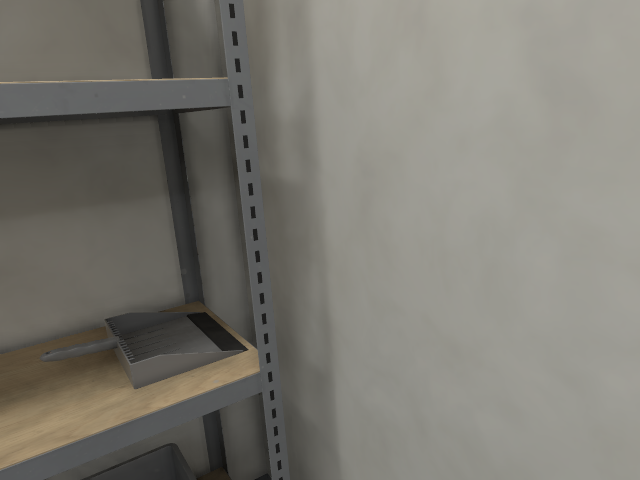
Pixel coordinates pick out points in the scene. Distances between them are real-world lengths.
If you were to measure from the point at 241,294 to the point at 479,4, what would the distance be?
934mm

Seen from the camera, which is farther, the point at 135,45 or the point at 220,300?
the point at 220,300

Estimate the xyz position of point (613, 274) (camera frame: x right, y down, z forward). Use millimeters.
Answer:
(286, 34, 463)

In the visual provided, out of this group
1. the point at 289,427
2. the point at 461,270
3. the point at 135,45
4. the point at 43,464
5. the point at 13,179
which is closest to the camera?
the point at 461,270

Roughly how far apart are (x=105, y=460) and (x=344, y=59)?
1.070m

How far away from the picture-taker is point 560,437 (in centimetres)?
54.9

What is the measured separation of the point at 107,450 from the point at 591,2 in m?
0.834

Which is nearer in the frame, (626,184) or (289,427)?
(626,184)

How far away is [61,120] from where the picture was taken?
3.172 feet

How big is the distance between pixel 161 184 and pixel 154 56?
0.921 ft

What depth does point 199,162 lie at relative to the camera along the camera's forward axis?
3.758ft

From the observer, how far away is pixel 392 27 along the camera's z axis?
0.644m

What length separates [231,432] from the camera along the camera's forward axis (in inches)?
52.58

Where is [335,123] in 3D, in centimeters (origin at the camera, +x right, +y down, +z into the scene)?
(2.6, -19.5, 79.6)

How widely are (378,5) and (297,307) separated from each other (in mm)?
627

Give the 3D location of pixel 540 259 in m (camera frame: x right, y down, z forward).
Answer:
(0.244, 0.022, 0.526)

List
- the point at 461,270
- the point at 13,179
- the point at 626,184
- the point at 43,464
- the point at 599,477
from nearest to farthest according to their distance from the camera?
the point at 626,184 < the point at 599,477 < the point at 461,270 < the point at 43,464 < the point at 13,179

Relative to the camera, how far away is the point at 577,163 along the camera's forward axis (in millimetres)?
471

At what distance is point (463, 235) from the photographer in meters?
0.611

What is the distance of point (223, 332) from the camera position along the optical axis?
1008 mm

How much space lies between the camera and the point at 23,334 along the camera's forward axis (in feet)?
3.298

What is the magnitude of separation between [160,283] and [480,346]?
0.793 m

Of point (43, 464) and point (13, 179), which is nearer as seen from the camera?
point (43, 464)
